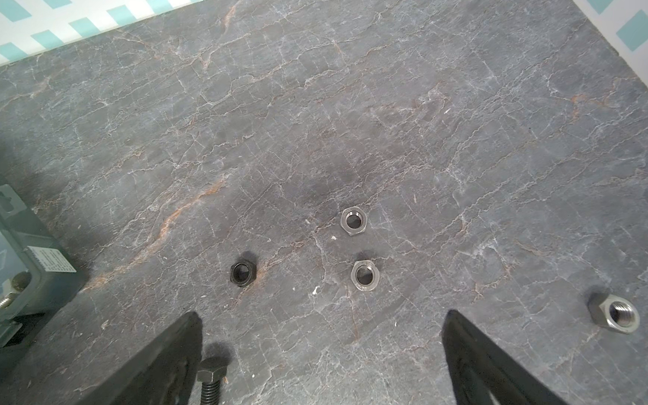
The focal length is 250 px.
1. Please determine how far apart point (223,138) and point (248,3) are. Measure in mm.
202
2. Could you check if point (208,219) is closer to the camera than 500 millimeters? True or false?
True.
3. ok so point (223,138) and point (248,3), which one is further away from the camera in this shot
point (248,3)
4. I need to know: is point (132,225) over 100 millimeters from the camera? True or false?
True.
